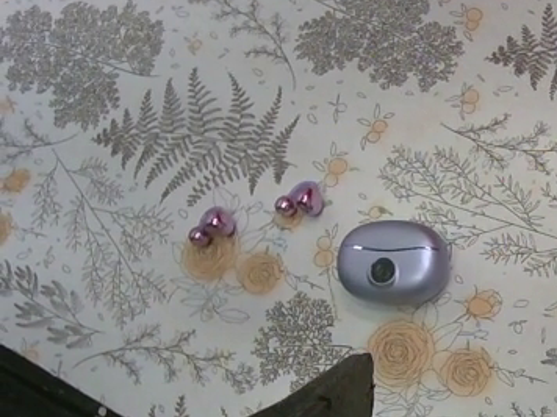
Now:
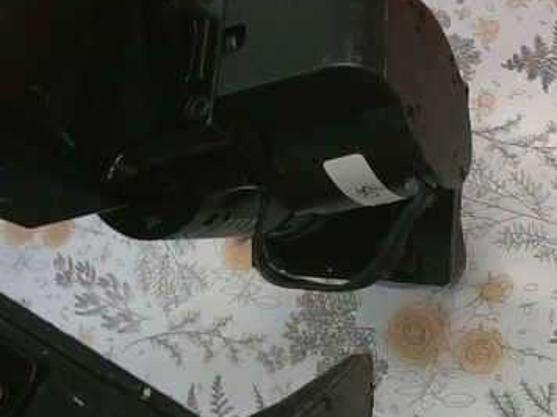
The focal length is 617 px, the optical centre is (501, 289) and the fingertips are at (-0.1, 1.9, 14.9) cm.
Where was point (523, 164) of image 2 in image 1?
[511, 169]
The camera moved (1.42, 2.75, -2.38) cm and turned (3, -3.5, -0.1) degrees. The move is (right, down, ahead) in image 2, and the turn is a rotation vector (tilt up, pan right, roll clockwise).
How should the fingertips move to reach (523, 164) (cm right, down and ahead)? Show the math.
Same point in image 1: (511, 169)
Lens distortion: small
Without the rotation = (511, 169) rotated by (-3, 3.5, 0.1) degrees = (549, 202)
Parallax in y = 202 - 164 = 38 px
Pixels from centre = 202 - 289 = -87 px
Depth = (focal length * move down - pixels from centre * move ahead) / parallax = (617 * 2.75 - (-87) * (-2.38)) / 38 = (1696.75 - 207.06) / 38 = 1489.69 / 38 = 39.2 cm
Right of the camera = (x - centre x) * depth / focal length = (523 - 501) * 39.2 / 617 = 1.4 cm
Down from the camera = (y - centre y) * depth / focal length = (164 - 289) * 39.2 / 617 = -7.9 cm
From the fingertips = (right, down, depth) - fingertips = (1.4, -7.9, 39.2) - (-0.1, 1.9, 14.9) = (1.5, -9.8, 24.3) cm
Between the fingers? no
